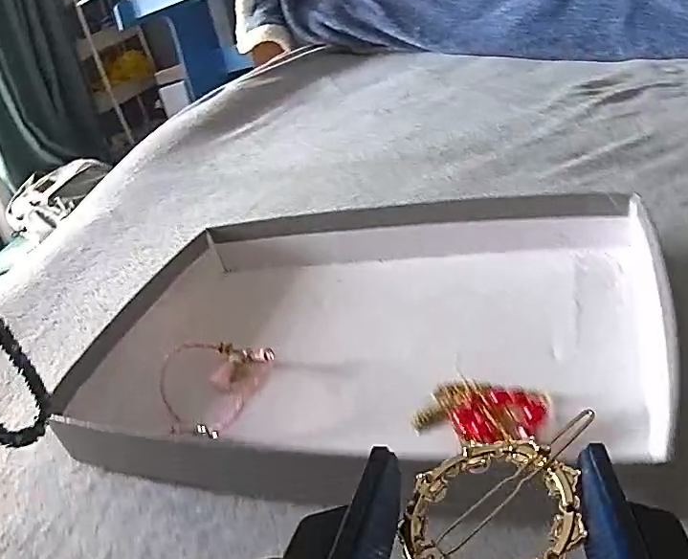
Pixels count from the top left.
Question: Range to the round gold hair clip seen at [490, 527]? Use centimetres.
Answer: It's about 20 centimetres away.

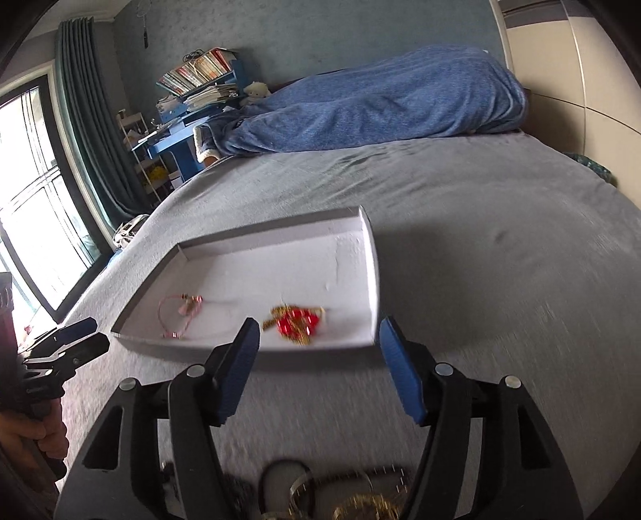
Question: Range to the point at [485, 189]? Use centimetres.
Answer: It's about 34 centimetres away.

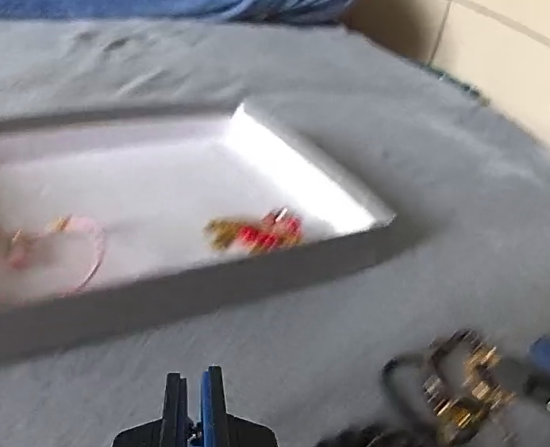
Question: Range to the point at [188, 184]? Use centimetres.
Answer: It's about 36 centimetres away.

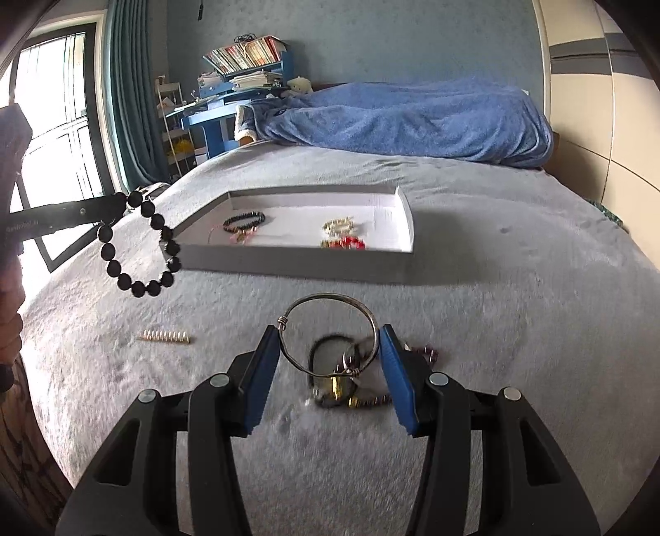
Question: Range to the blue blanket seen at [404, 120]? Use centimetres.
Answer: It's about 84 centimetres away.

